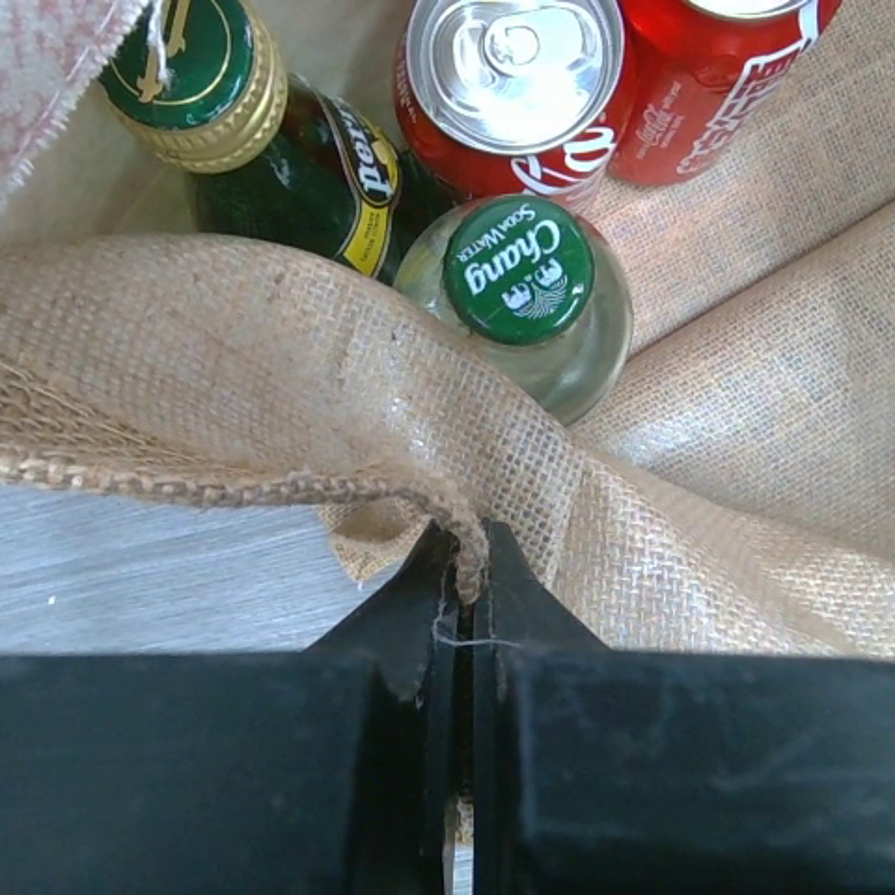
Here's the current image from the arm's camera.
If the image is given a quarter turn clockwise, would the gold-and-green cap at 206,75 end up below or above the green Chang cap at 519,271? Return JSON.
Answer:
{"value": "above"}
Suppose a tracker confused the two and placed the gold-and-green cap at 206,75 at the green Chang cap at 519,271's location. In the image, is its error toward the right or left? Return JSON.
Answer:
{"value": "right"}
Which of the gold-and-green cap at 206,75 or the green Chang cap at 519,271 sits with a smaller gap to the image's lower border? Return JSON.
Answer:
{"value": "the green Chang cap"}
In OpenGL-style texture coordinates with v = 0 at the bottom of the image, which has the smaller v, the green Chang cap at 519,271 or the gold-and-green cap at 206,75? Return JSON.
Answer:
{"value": "the green Chang cap"}
